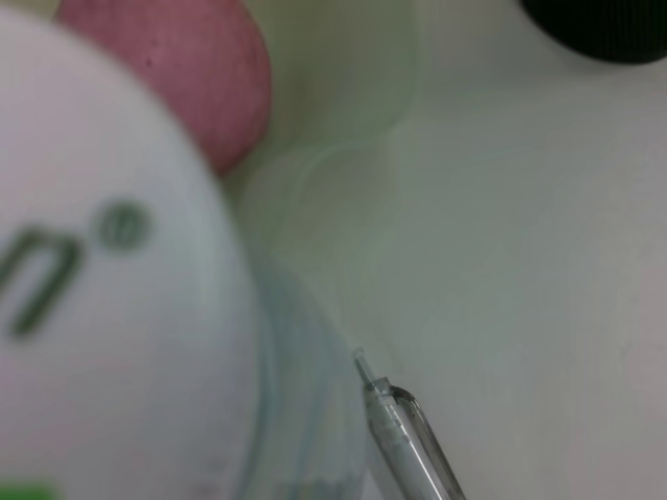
the surface at column 286, row 268 camera depth	0.208 m
the surface at column 592, row 433 distance from lens	0.197 m
the surface at column 592, row 433 distance from the surface at column 459, row 95	0.124 m
the surface at column 659, row 355 depth (from camera)	0.207 m
the surface at column 659, row 355 → the surface at column 341, row 200 length	0.115 m
which nearer the surface at column 520, row 123 vs the surface at column 622, row 472	the surface at column 622, row 472
the surface at column 459, row 95 depth (from camera)	0.234 m
